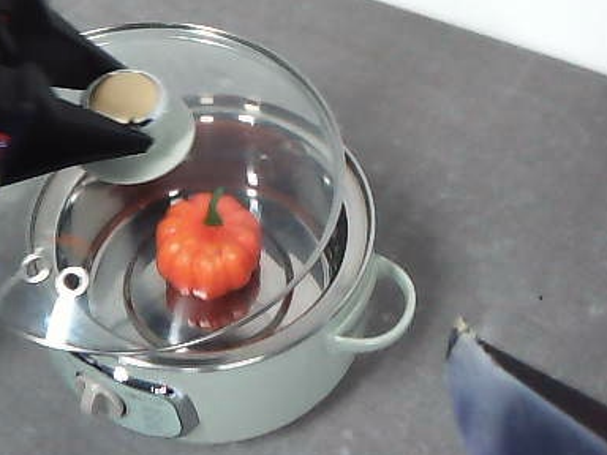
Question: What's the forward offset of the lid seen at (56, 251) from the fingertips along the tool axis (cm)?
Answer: 33.8 cm

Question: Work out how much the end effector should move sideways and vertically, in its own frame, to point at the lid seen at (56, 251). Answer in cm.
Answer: 10.0 cm to the left and 13.6 cm down

